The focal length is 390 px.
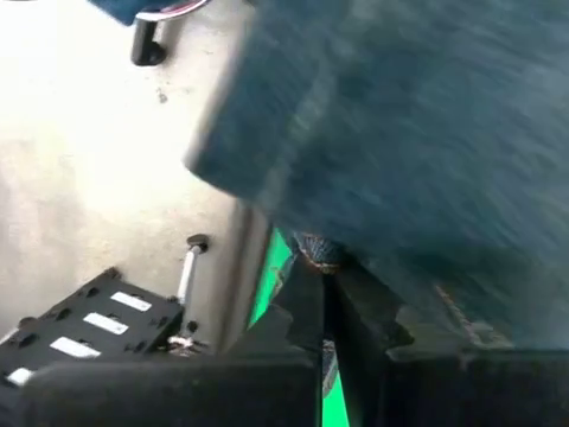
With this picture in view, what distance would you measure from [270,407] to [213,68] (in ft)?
3.641

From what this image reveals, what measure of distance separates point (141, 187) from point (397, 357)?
4.161 ft

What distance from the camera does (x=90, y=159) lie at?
124.1cm

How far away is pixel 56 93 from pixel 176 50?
1.444ft

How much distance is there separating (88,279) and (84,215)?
259mm

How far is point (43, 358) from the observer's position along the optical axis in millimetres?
350

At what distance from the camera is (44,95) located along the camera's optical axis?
3.946 feet

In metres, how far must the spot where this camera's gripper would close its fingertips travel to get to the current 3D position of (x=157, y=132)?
1.143

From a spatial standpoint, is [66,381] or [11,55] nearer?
[66,381]

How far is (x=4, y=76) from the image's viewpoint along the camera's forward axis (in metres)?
1.215

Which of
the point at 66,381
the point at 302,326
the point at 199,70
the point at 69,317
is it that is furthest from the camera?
the point at 199,70

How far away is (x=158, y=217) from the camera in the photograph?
1.251m

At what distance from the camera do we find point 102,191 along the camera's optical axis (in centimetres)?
127.3

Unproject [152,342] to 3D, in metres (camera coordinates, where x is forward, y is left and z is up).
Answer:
(0.399, 0.138, -0.134)

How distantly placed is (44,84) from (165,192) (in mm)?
502

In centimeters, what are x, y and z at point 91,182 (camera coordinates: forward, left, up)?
(127.1, 64.0, 10.4)

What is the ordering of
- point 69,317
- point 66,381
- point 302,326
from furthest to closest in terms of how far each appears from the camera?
point 69,317 → point 302,326 → point 66,381

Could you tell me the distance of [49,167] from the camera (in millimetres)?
1295

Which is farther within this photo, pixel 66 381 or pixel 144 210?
pixel 144 210

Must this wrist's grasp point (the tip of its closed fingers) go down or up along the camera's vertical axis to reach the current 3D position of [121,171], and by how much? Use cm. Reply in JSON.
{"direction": "up", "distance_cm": 15.4}

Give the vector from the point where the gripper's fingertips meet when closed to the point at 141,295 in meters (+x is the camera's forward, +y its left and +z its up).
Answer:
(0.350, 0.182, -0.080)

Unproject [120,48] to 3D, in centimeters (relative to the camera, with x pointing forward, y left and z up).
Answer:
(109.0, 46.8, 47.2)

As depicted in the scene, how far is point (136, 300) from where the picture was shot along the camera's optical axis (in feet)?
1.471

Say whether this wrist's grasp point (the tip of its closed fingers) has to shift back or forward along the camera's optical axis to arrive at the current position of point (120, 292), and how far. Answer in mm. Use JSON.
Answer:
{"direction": "forward", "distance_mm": 345}

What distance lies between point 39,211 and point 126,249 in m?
0.362

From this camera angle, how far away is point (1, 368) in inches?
13.04

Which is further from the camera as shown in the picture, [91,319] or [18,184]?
[18,184]
